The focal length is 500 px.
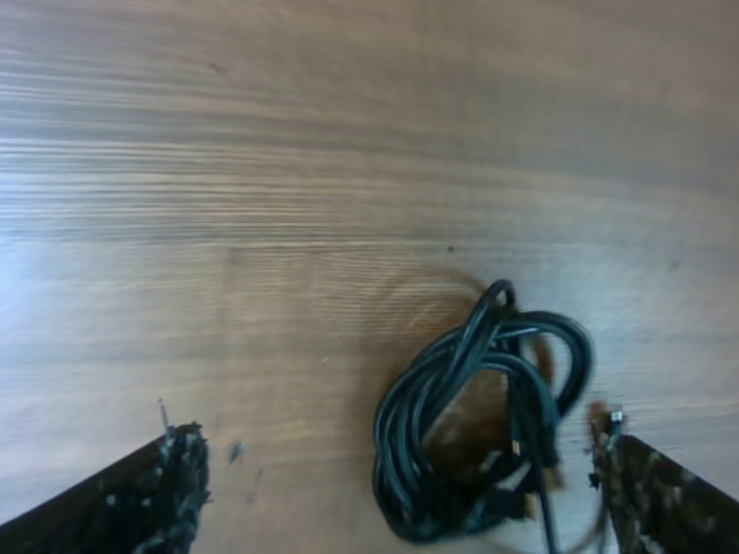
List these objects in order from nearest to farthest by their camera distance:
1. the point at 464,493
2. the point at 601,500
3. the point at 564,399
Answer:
the point at 464,493, the point at 564,399, the point at 601,500

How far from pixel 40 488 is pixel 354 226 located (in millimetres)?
178

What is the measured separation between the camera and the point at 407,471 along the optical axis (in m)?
0.245

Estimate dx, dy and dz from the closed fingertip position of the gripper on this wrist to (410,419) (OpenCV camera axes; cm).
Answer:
(1.3, 3.6, 15.0)

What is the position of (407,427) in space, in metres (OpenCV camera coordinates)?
(0.019, 0.074, 0.245)

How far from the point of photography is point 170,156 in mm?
230

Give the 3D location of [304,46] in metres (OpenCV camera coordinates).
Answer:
(-0.031, -0.111, 0.243)

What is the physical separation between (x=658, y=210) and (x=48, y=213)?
332mm

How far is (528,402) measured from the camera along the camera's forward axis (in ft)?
0.873

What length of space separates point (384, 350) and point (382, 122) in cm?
11.7

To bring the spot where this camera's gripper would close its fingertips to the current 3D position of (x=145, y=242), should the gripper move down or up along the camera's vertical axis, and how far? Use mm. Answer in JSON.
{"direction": "up", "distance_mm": 49}

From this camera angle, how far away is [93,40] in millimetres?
220

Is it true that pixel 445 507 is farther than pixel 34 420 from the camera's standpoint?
Yes

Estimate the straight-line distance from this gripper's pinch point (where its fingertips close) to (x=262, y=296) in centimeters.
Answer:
16.2

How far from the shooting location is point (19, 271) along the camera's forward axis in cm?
21.7

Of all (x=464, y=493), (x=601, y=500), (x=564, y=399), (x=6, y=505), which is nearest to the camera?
(x=6, y=505)

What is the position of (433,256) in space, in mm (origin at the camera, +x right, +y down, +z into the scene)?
(35, -11, 266)

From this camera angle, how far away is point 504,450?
0.280m

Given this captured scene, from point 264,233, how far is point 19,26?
12.5 centimetres

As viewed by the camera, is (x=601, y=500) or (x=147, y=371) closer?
(x=147, y=371)

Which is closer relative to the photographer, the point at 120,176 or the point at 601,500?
the point at 120,176

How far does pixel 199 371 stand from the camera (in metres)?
0.238

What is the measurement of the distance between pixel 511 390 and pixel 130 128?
224 millimetres

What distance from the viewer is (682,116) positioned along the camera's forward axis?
1.013ft

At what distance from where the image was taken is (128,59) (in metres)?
0.224

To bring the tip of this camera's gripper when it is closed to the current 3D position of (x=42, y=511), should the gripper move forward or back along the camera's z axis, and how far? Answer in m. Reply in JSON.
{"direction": "back", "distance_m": 0.030}

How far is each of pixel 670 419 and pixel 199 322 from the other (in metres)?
0.303
